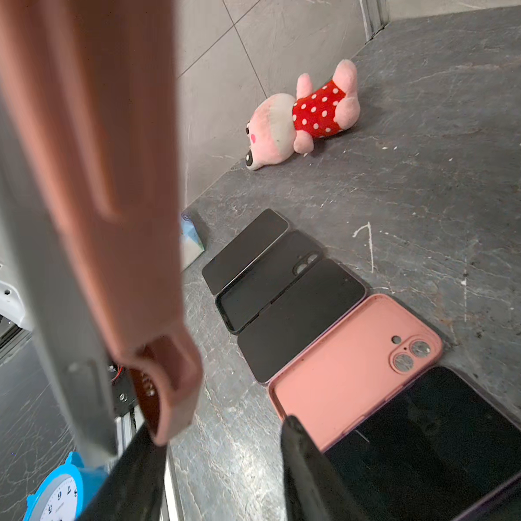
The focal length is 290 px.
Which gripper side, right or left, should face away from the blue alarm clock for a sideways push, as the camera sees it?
right

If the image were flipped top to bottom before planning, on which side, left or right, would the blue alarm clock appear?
left

